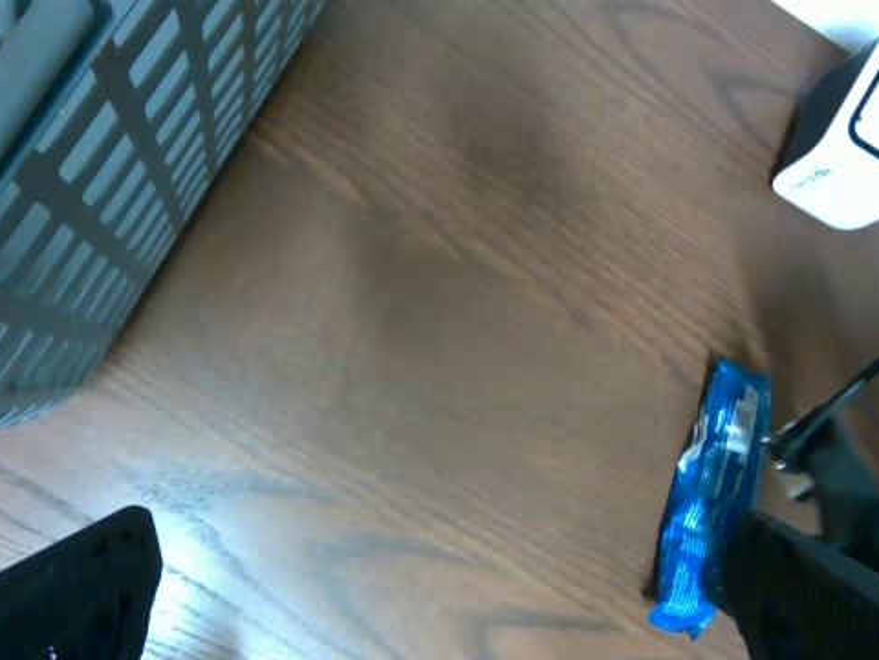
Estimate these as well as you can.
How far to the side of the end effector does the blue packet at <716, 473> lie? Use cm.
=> right 20.3 cm
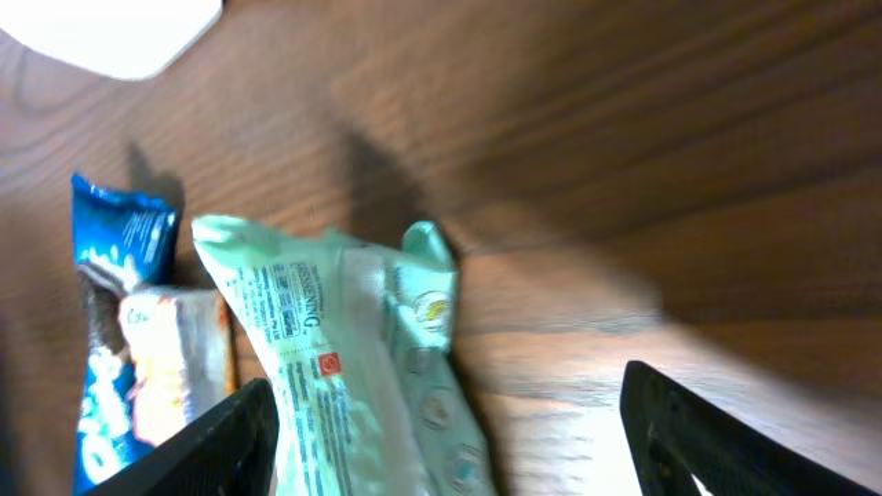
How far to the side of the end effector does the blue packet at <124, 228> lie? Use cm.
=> left 15.3 cm
